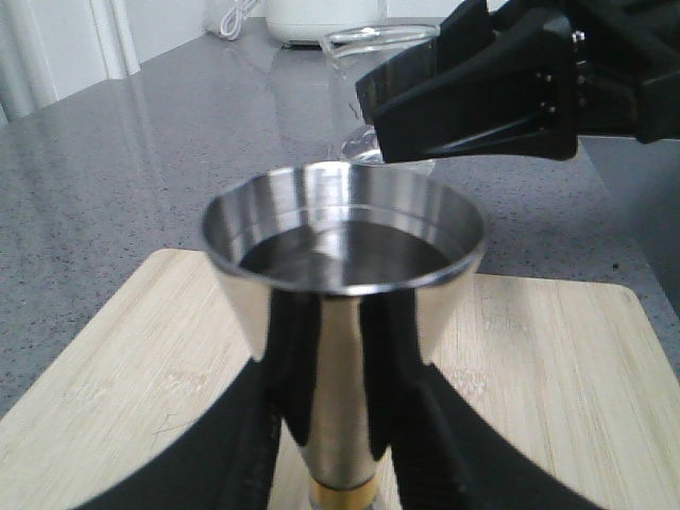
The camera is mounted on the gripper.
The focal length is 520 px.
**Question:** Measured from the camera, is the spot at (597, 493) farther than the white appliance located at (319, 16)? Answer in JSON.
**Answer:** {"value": false}

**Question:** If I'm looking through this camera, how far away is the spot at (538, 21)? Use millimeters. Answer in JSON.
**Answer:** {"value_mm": 179}

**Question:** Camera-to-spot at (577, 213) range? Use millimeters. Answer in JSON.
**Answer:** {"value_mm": 393}

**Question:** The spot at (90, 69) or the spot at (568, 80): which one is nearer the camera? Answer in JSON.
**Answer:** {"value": "spot at (568, 80)"}

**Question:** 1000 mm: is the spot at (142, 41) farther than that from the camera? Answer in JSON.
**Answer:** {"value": false}

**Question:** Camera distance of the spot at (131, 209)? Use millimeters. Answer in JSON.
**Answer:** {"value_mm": 415}

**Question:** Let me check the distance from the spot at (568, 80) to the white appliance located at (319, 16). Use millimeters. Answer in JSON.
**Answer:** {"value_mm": 776}

